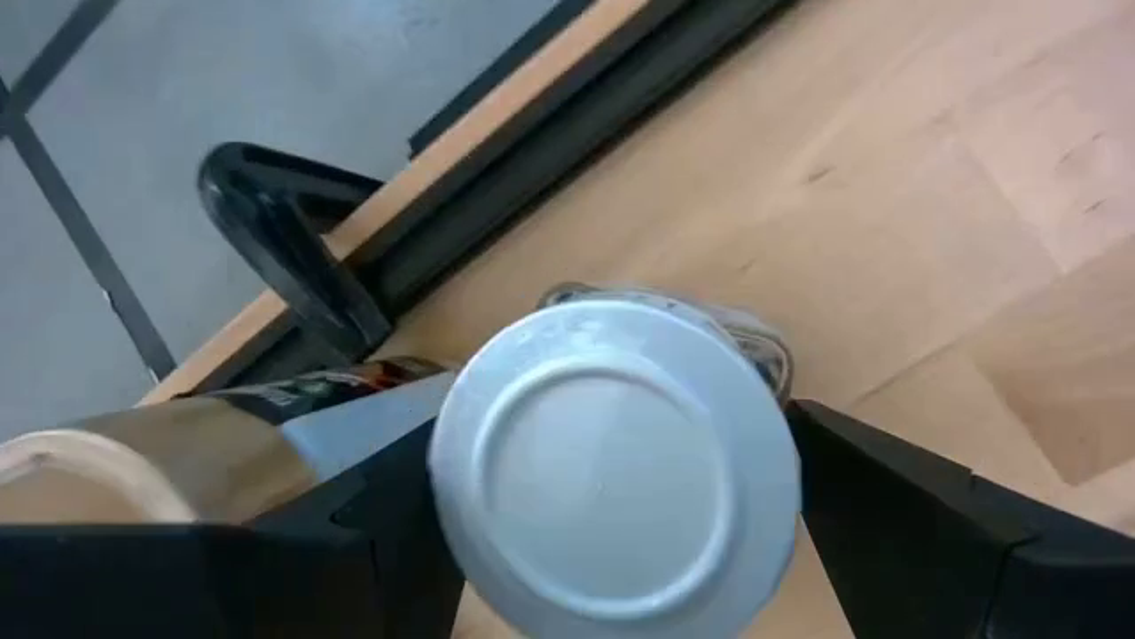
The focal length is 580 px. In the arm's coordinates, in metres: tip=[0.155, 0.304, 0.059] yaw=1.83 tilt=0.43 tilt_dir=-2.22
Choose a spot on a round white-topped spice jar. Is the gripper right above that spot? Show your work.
Round white-topped spice jar: at (610, 471)
Going straight down, the gripper lands at: (625, 425)
Offset right in the image ≈ 0.004 m
Offset up in the image ≈ 0.000 m
Image right, in the arm's axes = (cos(yaw), sin(yaw)) = (cos(1.83), sin(1.83)) = (-0.256, 0.967)
Image up, in the arm's axes = (-sin(yaw), cos(yaw)) = (-0.967, -0.256)
Move = offset right × image right + offset up × image up = 0.004 × (-0.256, 0.967) + 0.000 × (-0.967, -0.256) = (-0.001, 0.004) m
Target = tip + move = (0.155, 0.304) + (-0.001, 0.004) = (0.154, 0.308) m
Length of the move = √((-0.001)² + 0.004²) = 0.004 m
Lined up (within 0.02 m)? 0.004 < 0.02, so yes
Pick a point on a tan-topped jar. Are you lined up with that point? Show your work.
Tan-topped jar: at (98, 478)
Going straight down, the gripper lands at: (625, 425)
Offset right in the image ≈ -0.067 m
Offset up in the image ≈ -0.002 m
Image right, in the arm's axes = (cos(yaw), sin(yaw)) = (cos(1.83), sin(1.83)) = (-0.256, 0.967)
Image up, in the arm's axes = (-sin(yaw), cos(yaw)) = (-0.967, -0.256)
Move = offset right × image right + offset up × image up = -0.067 × (-0.256, 0.967) + (-0.002) × (-0.967, -0.256) = (0.019, -0.064) m
Target = tip + move = (0.155, 0.304) + (0.019, -0.064) = (0.174, 0.240) m
Length of the move = √(0.019² + (-0.064)²) = 0.067 m
Lined up (within 0.02 m)? 0.067 ≥ 0.02, so no
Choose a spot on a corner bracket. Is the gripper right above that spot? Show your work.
Corner bracket: at (291, 249)
Going straight down, the gripper lands at: (625, 425)
Offset right in the image ≈ -0.104 m
Offset up in the image ≈ 0.040 m
Image right, in the arm's axes = (cos(yaw), sin(yaw)) = (cos(1.83), sin(1.83)) = (-0.256, 0.967)
Image up, in the arm's axes = (-sin(yaw), cos(yaw)) = (-0.967, -0.256)
Move = offset right × image right + offset up × image up = -0.104 × (-0.256, 0.967) + 0.040 × (-0.967, -0.256) = (-0.012, -0.111) m
Target = tip + move = (0.155, 0.304) + (-0.012, -0.111) = (0.143, 0.193) m
Length of the move = √((-0.012)² + (-0.111)²) = 0.112 m
Lined up (within 0.02 m)? 0.112 ≥ 0.02, so no
